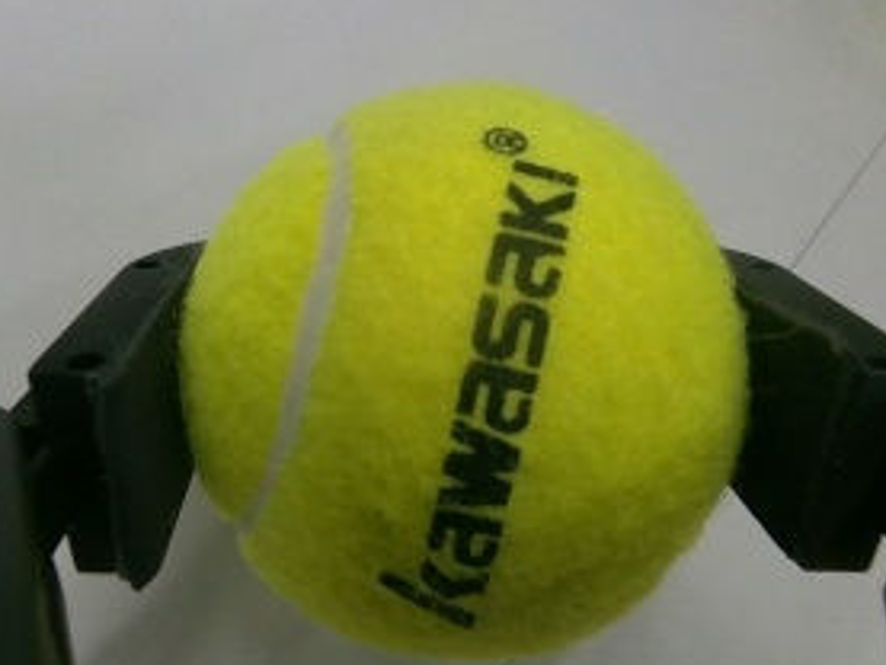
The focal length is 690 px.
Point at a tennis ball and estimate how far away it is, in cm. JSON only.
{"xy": [462, 330], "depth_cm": 6.7}
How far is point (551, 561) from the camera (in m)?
0.072
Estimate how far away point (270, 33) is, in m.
0.157
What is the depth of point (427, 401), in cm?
6.8
